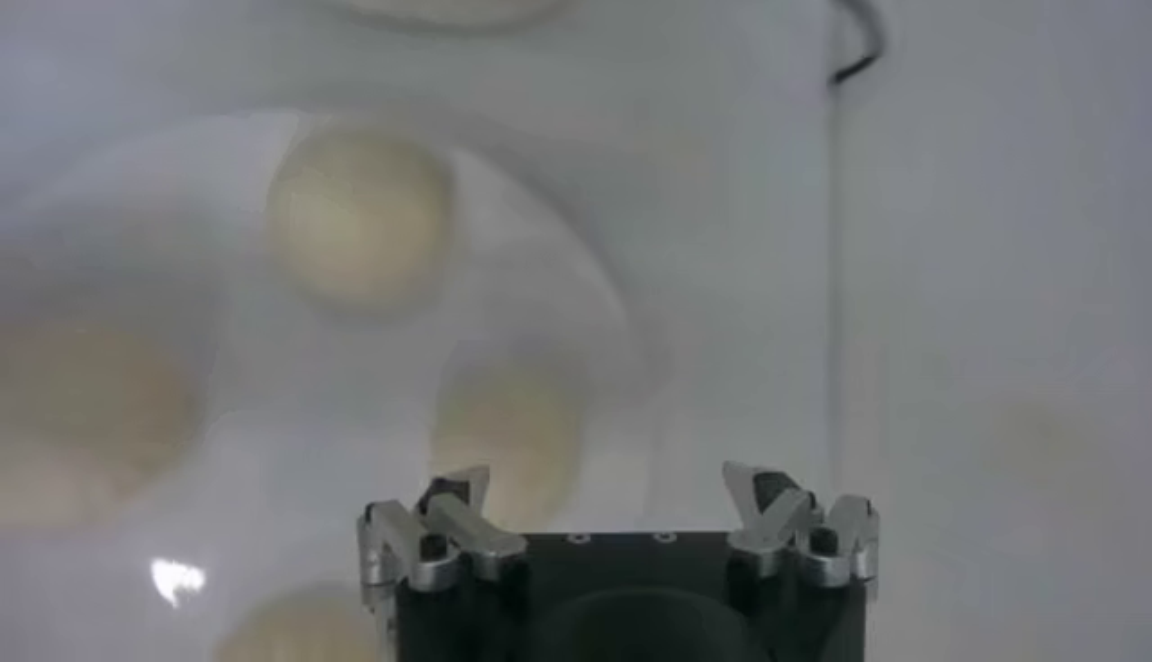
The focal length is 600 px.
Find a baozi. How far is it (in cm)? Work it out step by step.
Position in the image: (362, 216)
Edges: (328, 300), (390, 137)
Size in the image = sqrt((390 - 328)**2 + (300 - 137)**2) = 174 px
Actual size ~ 9.6 cm
Depth = focal length * actual size / size in the image = 600 * 9.6 / 174 = 33.1 cm
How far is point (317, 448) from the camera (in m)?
0.293
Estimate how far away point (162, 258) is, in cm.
26.6
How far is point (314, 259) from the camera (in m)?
0.295
